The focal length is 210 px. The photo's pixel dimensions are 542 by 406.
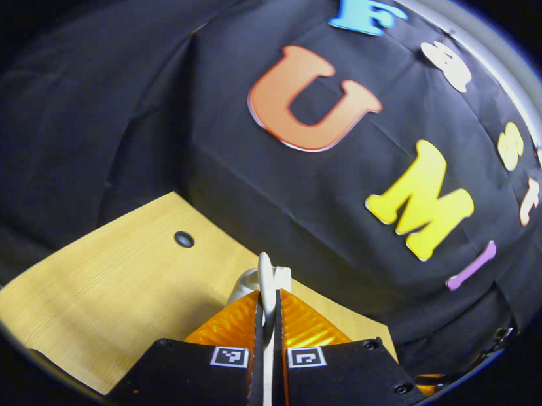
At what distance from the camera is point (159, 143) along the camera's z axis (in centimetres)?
49.2

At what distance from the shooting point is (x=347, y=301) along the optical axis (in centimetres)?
61.2

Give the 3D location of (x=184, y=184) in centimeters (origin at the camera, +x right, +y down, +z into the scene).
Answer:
(-23.5, -5.9, 53.1)

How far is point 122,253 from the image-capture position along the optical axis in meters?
0.288

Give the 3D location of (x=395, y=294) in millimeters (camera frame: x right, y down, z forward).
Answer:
(440, 371, 575)

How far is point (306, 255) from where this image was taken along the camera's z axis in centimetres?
56.0

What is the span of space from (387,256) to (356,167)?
1.048 ft

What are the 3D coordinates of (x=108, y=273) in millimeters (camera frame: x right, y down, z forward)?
(-262, 128, 238)

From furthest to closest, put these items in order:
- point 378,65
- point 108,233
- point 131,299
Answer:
point 378,65
point 108,233
point 131,299

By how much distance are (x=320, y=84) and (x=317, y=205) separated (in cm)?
34.9

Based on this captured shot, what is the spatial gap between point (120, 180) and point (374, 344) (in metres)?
0.697

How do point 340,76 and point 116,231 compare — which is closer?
point 116,231

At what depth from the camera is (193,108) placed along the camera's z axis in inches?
17.78

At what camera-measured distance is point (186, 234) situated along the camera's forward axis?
1.468 feet

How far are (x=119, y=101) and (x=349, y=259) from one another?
2.592 feet

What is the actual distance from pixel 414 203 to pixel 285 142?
39.7cm

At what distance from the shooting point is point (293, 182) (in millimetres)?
500

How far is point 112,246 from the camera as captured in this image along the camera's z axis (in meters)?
0.282

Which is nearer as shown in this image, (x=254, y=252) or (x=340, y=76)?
(x=340, y=76)

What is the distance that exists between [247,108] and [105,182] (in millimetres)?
480

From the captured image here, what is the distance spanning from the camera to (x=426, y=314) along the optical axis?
1.946ft

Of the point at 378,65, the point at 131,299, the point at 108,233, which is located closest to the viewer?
the point at 131,299

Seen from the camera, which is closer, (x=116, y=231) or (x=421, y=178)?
(x=116, y=231)
